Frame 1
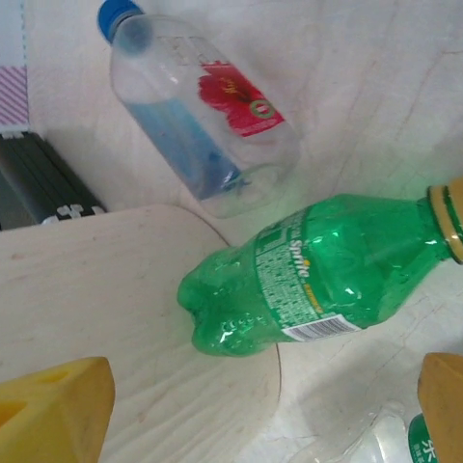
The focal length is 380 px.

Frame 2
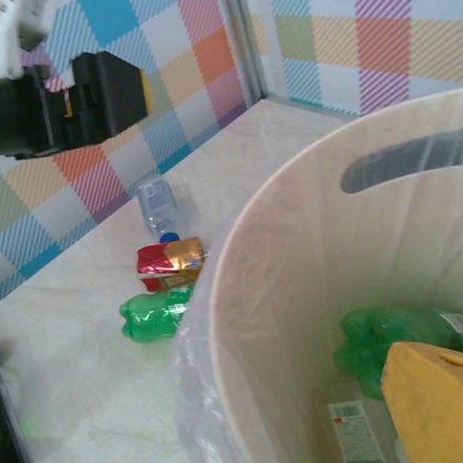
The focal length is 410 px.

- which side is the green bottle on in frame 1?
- right
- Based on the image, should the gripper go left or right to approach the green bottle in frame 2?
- left
